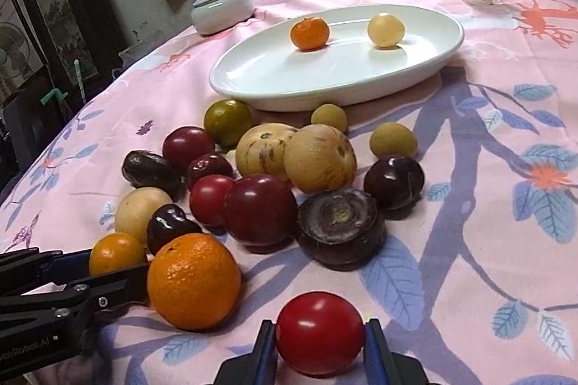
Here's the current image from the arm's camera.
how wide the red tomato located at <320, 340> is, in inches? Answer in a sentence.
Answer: The physical width of the red tomato located at <320, 340> comes out to 1.1 inches.
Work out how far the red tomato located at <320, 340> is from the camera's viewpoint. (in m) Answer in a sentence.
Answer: Relative to the camera, the red tomato located at <320, 340> sits at a depth of 0.104 meters.
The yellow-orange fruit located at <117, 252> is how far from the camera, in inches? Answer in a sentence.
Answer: The yellow-orange fruit located at <117, 252> lies at roughly 6.6 inches from the camera.
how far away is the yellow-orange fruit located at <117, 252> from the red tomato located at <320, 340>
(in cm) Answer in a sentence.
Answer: The vector from the red tomato located at <320, 340> to the yellow-orange fruit located at <117, 252> has a length of 13.5 centimeters.
